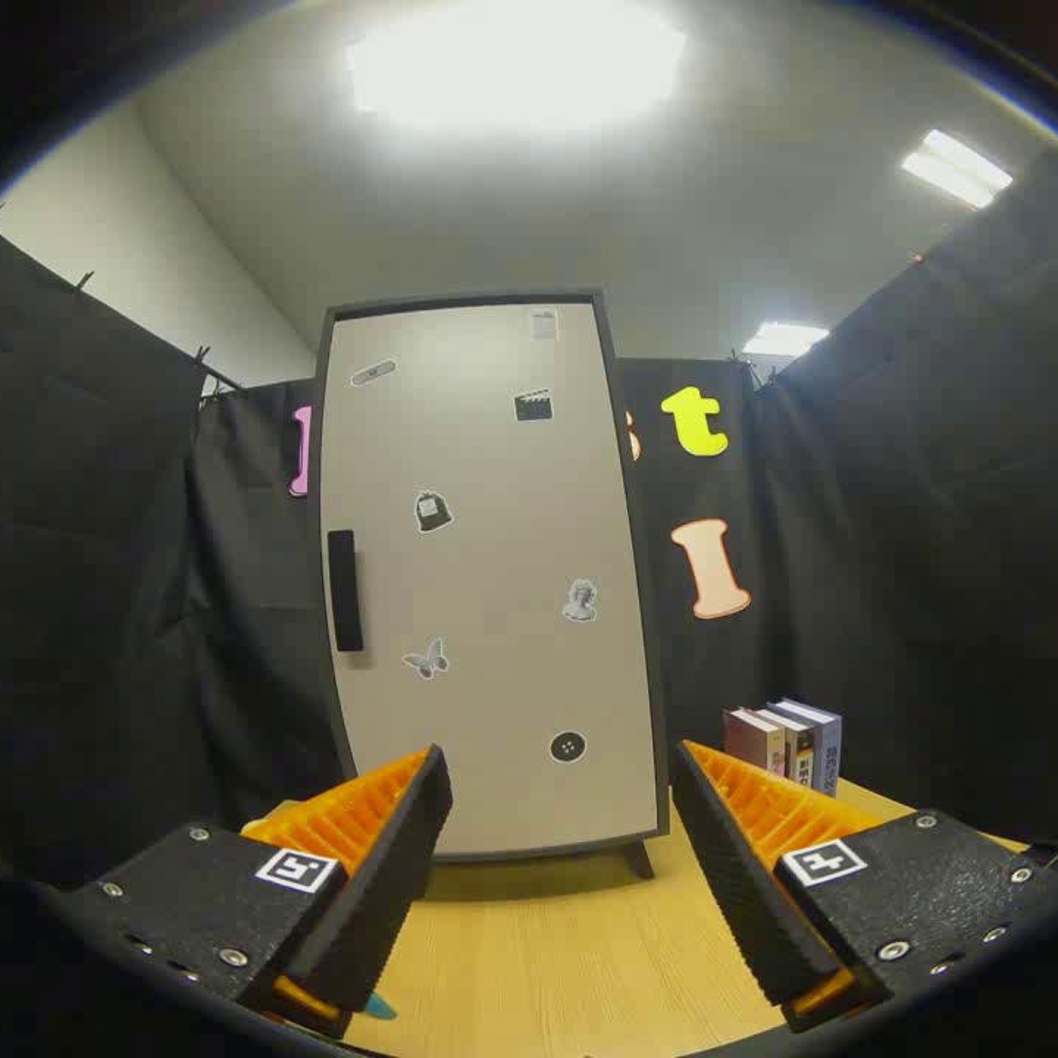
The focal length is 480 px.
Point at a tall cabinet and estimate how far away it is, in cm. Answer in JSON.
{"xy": [481, 588], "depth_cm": 49.7}
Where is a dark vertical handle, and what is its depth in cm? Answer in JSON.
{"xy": [344, 591], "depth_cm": 46.0}
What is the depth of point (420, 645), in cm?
48.0
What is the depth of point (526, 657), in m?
0.493
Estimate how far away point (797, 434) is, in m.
1.133
